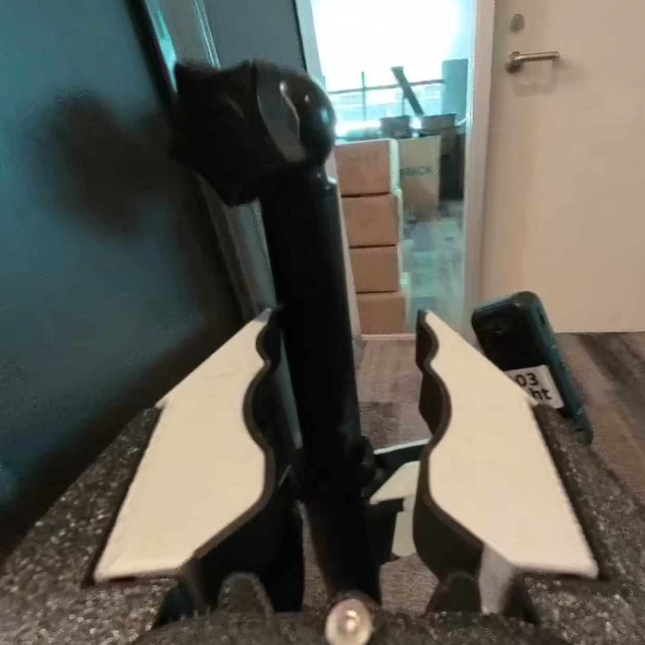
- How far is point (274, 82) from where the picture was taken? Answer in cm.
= 9.7
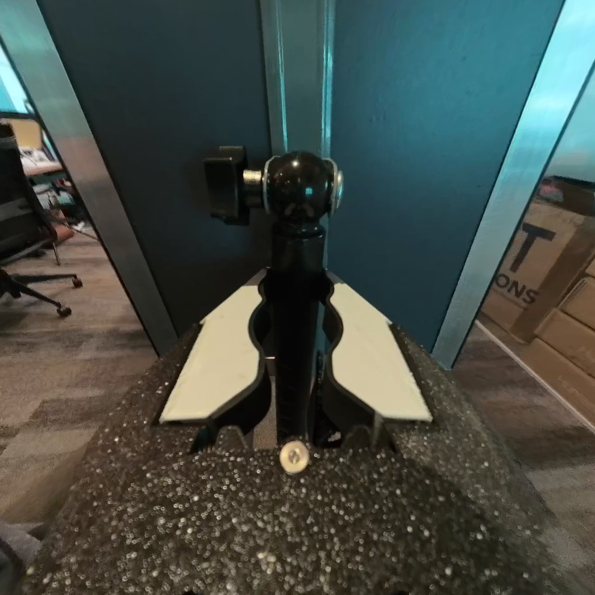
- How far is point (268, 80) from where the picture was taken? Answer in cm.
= 41.7
